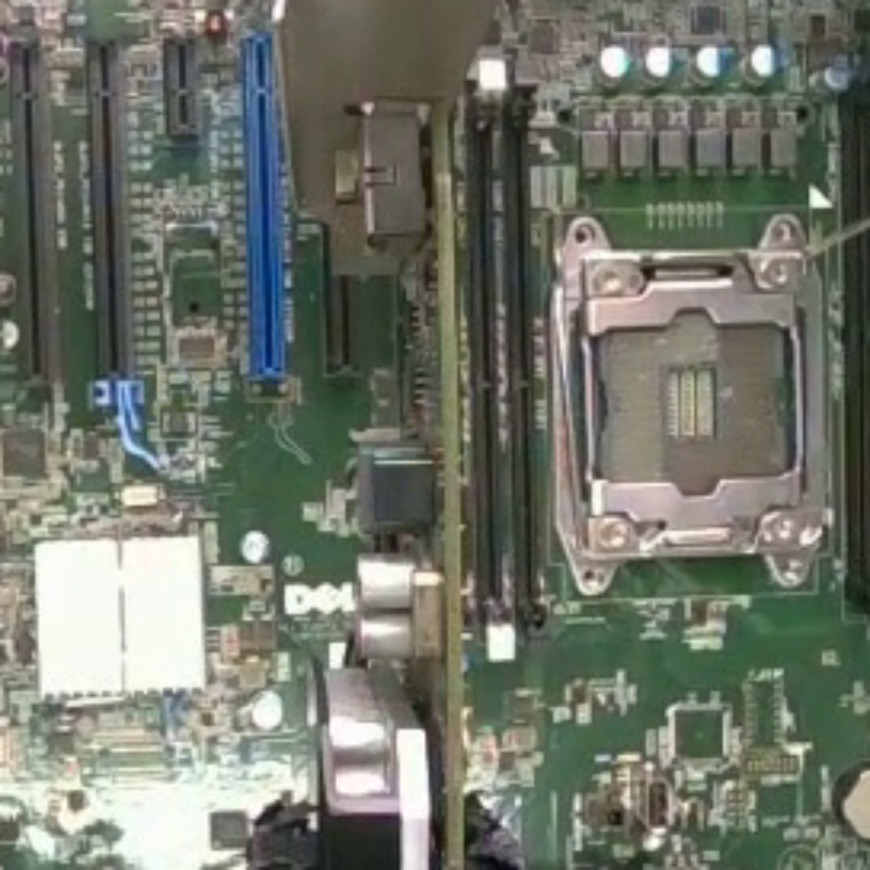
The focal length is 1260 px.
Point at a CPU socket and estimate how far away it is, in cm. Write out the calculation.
Pixel: (689, 363)
Edge pixels: (686, 252), (691, 556)
Span in the image = sqrt((691 - 686)^2 + (556 - 252)^2) = 304 px
Actual span: about 8.3 cm
Distance from the camera = focal length * actual span / span in the image = 1260 * 8.3 / 304 = 34.4 cm
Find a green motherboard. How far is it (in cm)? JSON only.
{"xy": [666, 721], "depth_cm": 35.1}
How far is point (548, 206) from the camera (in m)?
0.34
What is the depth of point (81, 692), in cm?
33.8
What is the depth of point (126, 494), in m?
0.34
